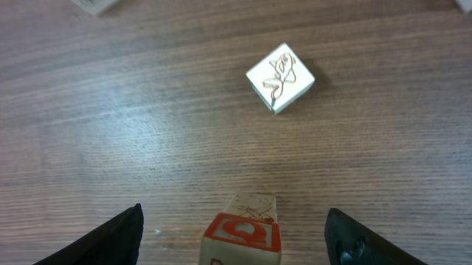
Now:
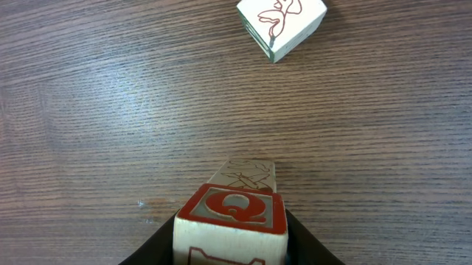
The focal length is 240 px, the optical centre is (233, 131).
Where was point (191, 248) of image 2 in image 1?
[212, 260]
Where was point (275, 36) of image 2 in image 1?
[275, 98]
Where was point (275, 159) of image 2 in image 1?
[276, 194]
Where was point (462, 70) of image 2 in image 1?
[424, 124]
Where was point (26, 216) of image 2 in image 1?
[51, 241]
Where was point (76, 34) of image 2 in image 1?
[112, 86]
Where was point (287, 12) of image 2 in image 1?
[285, 80]
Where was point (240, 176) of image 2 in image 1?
[247, 208]
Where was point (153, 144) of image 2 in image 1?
[171, 179]
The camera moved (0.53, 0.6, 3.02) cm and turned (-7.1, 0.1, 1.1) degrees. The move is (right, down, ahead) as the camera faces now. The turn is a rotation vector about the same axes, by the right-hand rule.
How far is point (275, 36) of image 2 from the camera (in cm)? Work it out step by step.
Same point in image 1: (275, 98)
Lens distortion: small
Without the rotation = (275, 98) rotated by (7.1, -0.1, -1.1) degrees = (275, 66)
Shift in y = 66 - 36 = 30 px
Pixels from centre = 66 - 131 = -65 px
Depth = (focal length * move down - pixels from centre * move ahead) / shift = (240 * 0.6 - (-65) * 3.02) / 30 = (144 - (-196.3)) / 30 = 340.3 / 30 = 11.3 cm
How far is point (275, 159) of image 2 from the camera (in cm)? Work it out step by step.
Same point in image 1: (276, 194)
Lens distortion: small
Without the rotation = (276, 194) rotated by (7.1, -0.1, -1.1) degrees = (275, 162)
Shift in y = 162 - 159 = 3 px, too small to triangulate
Depth ≈ 14.8 cm
